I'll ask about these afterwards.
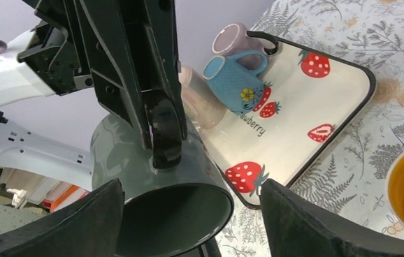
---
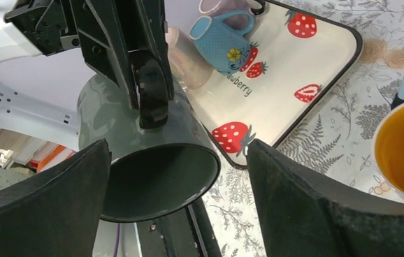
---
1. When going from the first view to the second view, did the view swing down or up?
down
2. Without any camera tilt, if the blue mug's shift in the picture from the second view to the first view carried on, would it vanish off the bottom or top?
bottom
